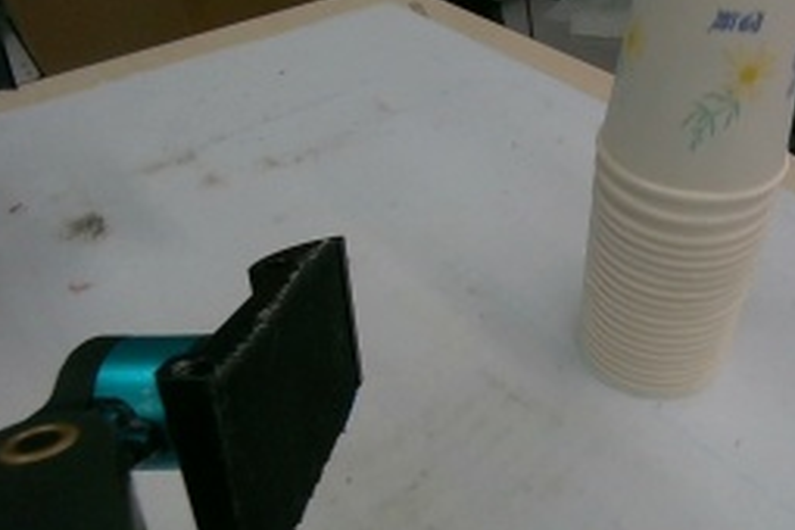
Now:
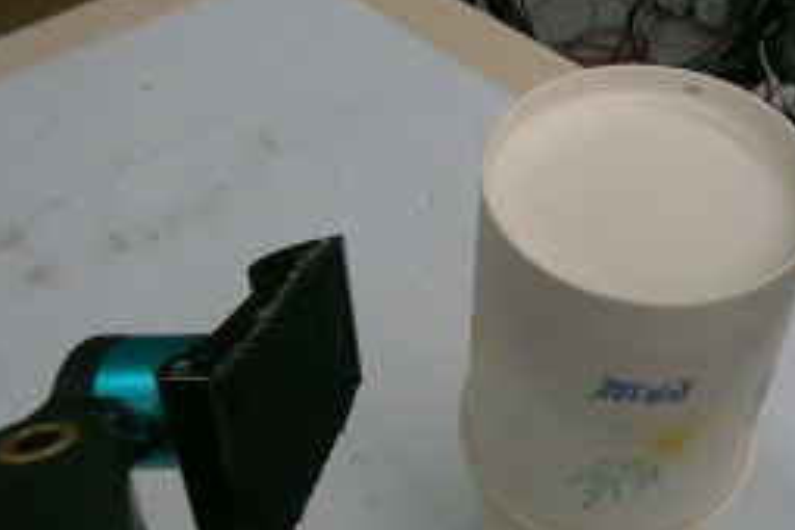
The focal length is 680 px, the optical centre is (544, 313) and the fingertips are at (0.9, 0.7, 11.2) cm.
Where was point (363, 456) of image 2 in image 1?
[477, 289]
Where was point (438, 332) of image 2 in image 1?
[527, 221]
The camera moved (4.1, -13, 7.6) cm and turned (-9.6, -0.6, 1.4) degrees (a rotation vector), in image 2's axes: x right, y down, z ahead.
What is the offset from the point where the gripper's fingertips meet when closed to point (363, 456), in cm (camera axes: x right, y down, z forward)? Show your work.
In image 1: (477, 289)
Lens distortion: small
With the camera's turn undone = (477, 289) rotated by (9.6, 0.6, -1.4) degrees = (481, 175)
Disparity in y = 175 - 456 = -281 px
Pixels from centre = 175 - 313 = -138 px
Depth = (focal length * move down - pixels from centre * move ahead) / disparity = (680 * (-13) - (-138) * 7.6) / (-281) = (-8840 - (-1048.8)) / (-281) = -7791.2 / (-281) = 27.7 cm
Right of the camera = (x - centre x) * depth / focal length = (363 - 544) * 27.7 / 680 = -7.4 cm
Down from the camera = (y - centre y) * depth / focal length = (456 - 313) * 27.7 / 680 = 5.8 cm
Offset = (right, down, depth) - fingertips = (-7.4, 5.8, 27.7) - (0.9, 0.7, 11.2) = (-8.3, 5.1, 16.5) cm
Would the fingertips close on that exact spot? no
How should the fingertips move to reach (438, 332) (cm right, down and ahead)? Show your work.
In image 1: (527, 221)
Lens distortion: small
With the camera's turn undone = (527, 221) rotated by (9.6, 0.6, -1.4) degrees = (530, 102)
Disparity in y = 102 - 332 = -230 px
Pixels from centre = 102 - 313 = -211 px
Depth = (focal length * move down - pixels from centre * move ahead) / disparity = (680 * (-13) - (-211) * 7.6) / (-230) = (-8840 - (-1603.6)) / (-230) = -7236.4 / (-230) = 31.5 cm
Right of the camera = (x - centre x) * depth / focal length = (438 - 544) * 31.5 / 680 = -4.9 cm
Down from the camera = (y - centre y) * depth / focal length = (332 - 313) * 31.5 / 680 = 0.9 cm
Offset = (right, down, depth) - fingertips = (-4.9, 0.9, 31.5) - (0.9, 0.7, 11.2) = (-5.8, 0.2, 20.3) cm
Would the fingertips close on that exact spot? no
